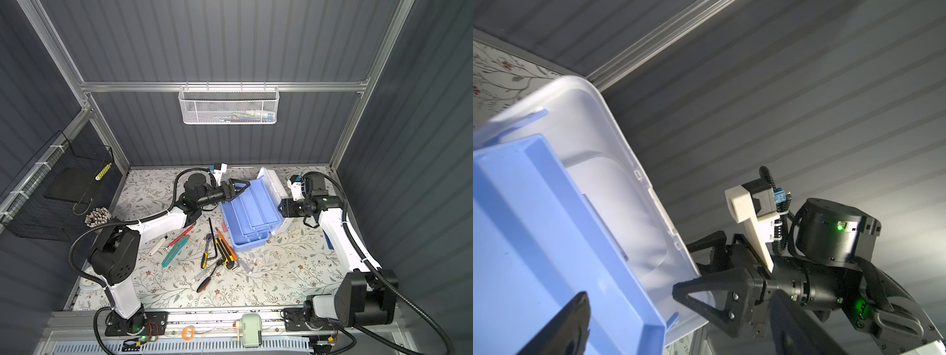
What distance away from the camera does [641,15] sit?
488mm

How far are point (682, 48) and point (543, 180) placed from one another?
549mm

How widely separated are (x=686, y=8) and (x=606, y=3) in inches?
8.41

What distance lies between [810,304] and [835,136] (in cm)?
43.1

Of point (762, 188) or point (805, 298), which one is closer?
point (762, 188)

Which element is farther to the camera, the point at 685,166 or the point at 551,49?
the point at 685,166

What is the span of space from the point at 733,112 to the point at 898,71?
1.199ft

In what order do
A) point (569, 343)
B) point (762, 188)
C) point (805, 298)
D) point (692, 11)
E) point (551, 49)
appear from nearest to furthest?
point (569, 343), point (762, 188), point (805, 298), point (551, 49), point (692, 11)

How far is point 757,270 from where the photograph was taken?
24.2cm

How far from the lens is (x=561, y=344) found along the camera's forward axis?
66 millimetres

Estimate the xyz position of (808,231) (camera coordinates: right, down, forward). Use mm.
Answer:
(112, 58, 272)

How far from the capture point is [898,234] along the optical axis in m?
0.60

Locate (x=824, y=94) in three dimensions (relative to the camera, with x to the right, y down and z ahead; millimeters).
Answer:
(271, -186, 572)

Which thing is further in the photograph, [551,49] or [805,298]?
[551,49]

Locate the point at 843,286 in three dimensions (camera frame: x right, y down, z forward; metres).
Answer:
(0.155, 0.121, 0.285)

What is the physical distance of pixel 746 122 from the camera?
59.8cm

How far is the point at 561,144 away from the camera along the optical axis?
17.1cm

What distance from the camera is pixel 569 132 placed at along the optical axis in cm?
16.9

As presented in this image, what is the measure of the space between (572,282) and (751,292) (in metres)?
0.17

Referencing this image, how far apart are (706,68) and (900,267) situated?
26.32 inches

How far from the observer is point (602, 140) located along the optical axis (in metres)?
0.18

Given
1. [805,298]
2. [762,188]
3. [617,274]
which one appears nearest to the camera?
[617,274]

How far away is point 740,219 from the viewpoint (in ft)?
0.79
